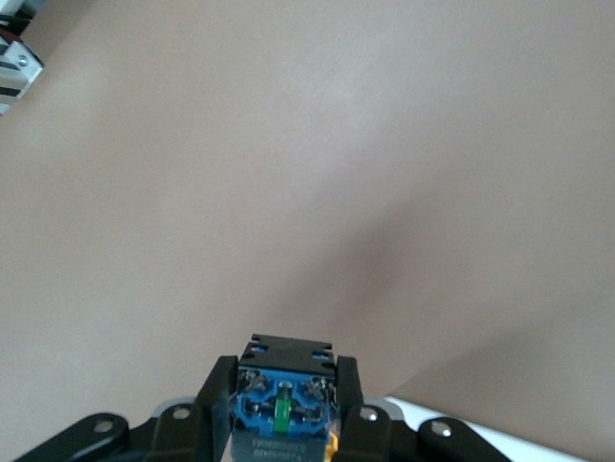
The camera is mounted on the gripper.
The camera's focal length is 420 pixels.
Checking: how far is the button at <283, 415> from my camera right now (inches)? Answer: 5.3 inches.
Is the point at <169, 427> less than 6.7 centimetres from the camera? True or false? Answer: False.
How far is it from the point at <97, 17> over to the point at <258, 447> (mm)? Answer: 493 millimetres.
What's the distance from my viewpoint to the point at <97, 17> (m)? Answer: 0.458 metres.
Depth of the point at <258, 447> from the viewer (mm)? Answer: 136 millimetres.
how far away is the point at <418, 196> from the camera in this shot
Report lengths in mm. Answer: 464 millimetres.
